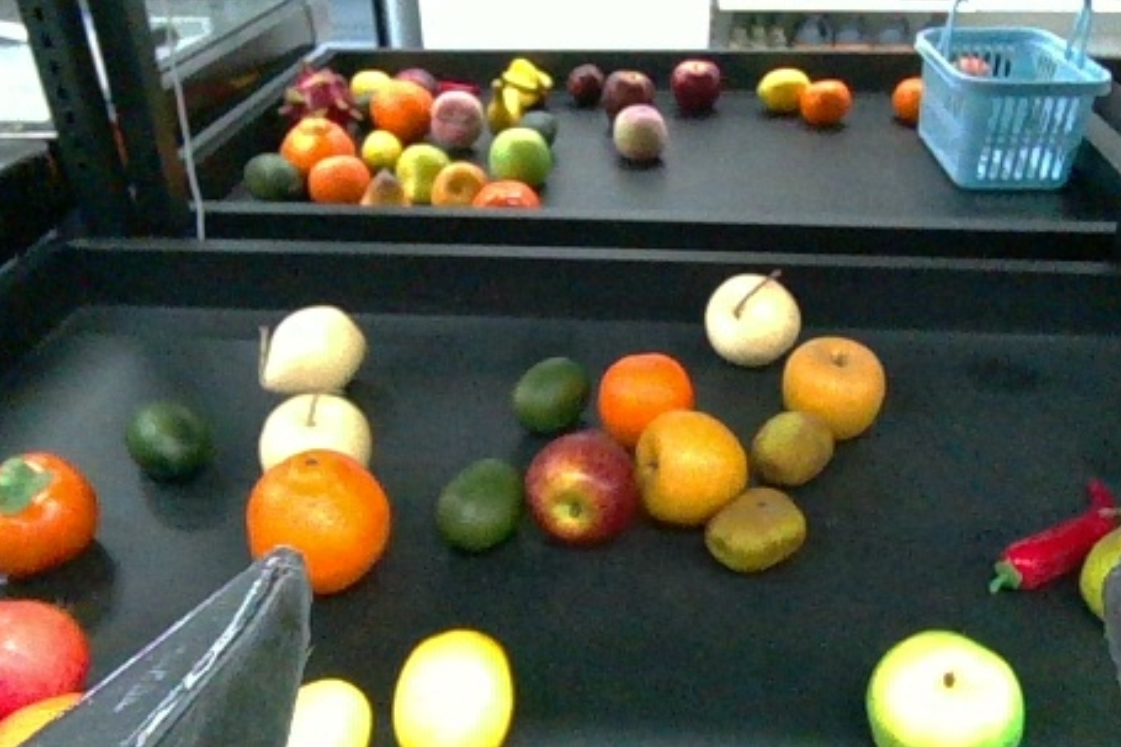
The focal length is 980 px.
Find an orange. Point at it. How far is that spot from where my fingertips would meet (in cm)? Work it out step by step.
Where the fingertips would meet: at (695, 587), depth ≈ 10.0 cm
Orange: at (319, 504), depth ≈ 64.4 cm
Forward = object depth − fingertip depth = 64.4 − 10.0 = 54.4 cm
Right of the fingertips ≈ -20.5 cm
Down from the fingertips ≈ 6.8 cm
Straight-line distance = √(forward² + right² + down²) = √(54.4² + (-20.5)² + 6.8²) = 58.5 cm
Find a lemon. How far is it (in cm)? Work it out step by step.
Location: (457, 686)
Opposite edges: (395, 723), (510, 688)
Size in the image = √((510 − 395)² + (723 − 688)²) = 120 px
Physical size ≈ 6.6 cm
Distance = focal length × physical size / size in the image = 980 × 6.6 / 120 = 53.9 cm
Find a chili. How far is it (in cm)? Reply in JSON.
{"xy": [1031, 563], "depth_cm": 67.5}
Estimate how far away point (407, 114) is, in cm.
152.6
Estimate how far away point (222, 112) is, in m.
1.515
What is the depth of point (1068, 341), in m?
0.988
